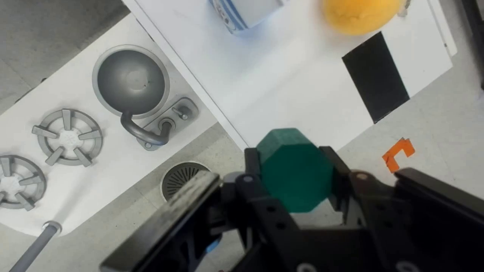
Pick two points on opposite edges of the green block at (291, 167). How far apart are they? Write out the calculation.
Actual span ≈ 5.0 cm
Edges: (262, 139), (324, 199)
Span in pixels = √((324 - 262)² + (199 - 139)²) = 86 px
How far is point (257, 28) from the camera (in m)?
0.263
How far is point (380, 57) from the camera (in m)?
0.291
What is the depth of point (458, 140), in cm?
139.1
